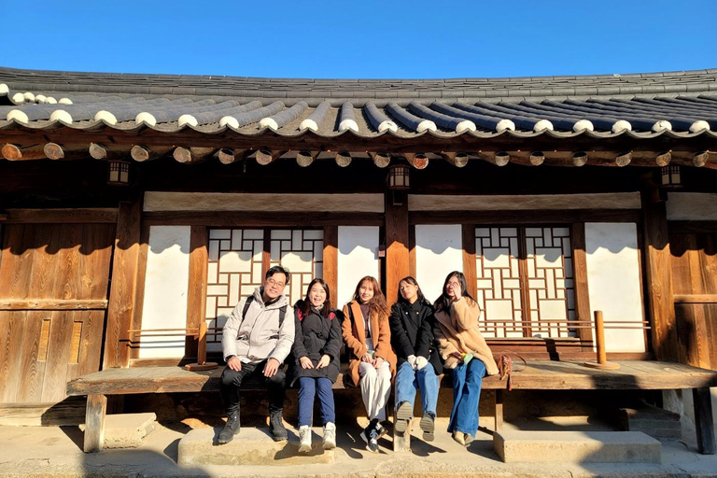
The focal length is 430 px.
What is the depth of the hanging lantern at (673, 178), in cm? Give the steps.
Edge pixels: (671, 164), (671, 189)
Physical size: about 28.8 cm
Size in the image = 189 - 164 = 25 px
Depth = focal length * physical size / size in the image = 430 * 28.8 / 25 = 495.4 cm
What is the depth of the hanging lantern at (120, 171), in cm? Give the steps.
Edge pixels: (118, 160), (118, 185)
Physical size: about 29.1 cm
Size in the image = 185 - 160 = 25 px
Depth = focal length * physical size / size in the image = 430 * 29.1 / 25 = 500.5 cm
